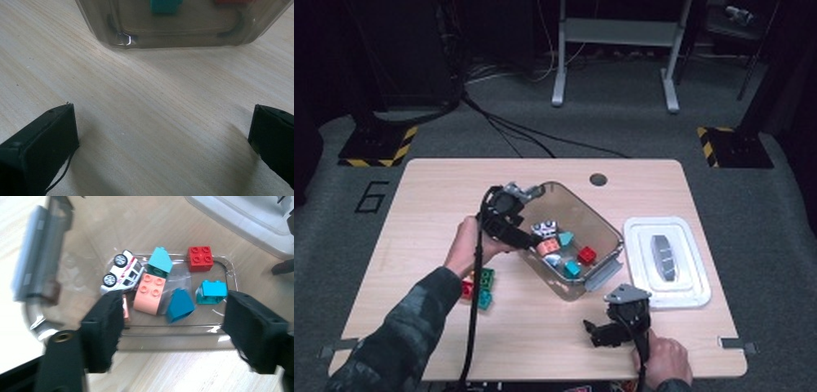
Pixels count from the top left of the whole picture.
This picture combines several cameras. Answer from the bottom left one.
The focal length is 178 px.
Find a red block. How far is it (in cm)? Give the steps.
Position in the image: (200, 258)
Opposite edges: (200, 247), (201, 271)
Size in the image = √((201 - 200)² + (271 - 247)²) = 24 px
Real size ≈ 3.5 cm
Depth = focal length · real size / size in the image = 178 · 3.5 / 24 = 26.0 cm
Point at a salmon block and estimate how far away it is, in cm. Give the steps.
Position in the image: (149, 293)
Opposite edges: (144, 312), (154, 275)
Size in the image = √((154 - 144)² + (312 - 275)²) = 38 px
Real size ≈ 5.1 cm
Depth = focal length · real size / size in the image = 178 · 5.1 / 38 = 23.9 cm
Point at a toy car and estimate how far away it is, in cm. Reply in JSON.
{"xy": [122, 272], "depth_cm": 21.8}
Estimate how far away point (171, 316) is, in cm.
21.9
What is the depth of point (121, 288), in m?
0.22
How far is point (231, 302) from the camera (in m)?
0.10
